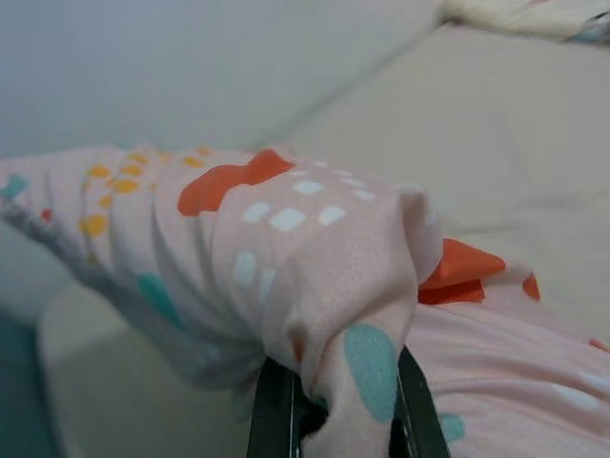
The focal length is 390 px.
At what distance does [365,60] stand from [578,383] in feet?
2.935

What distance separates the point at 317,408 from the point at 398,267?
29mm

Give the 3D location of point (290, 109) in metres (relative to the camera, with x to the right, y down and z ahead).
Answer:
(-0.040, -0.260, 0.839)

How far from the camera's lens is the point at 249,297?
0.083 m

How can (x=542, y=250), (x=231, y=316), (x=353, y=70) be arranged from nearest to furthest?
(x=231, y=316) < (x=542, y=250) < (x=353, y=70)

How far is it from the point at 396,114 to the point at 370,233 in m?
0.873

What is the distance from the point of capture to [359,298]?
67 millimetres

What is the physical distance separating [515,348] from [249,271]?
0.085 meters

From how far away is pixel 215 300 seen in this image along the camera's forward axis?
0.320 feet

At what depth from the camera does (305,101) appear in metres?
0.851

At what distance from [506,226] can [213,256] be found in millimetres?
605

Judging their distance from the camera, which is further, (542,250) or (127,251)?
(542,250)

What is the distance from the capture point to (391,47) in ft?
2.996

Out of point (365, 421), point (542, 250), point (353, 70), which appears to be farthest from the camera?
point (353, 70)

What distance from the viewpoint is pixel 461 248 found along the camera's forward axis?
157mm

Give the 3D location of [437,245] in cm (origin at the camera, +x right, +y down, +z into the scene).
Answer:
(4.0, 0.5, 12.1)

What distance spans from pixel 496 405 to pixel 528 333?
2.7 centimetres

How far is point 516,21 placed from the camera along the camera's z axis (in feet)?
3.208

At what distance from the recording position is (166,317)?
12.4 cm

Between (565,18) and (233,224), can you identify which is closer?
(233,224)

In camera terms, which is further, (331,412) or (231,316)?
(231,316)

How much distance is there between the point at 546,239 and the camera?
1.864 feet

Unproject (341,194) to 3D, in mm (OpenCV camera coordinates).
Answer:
(8, -8, 92)
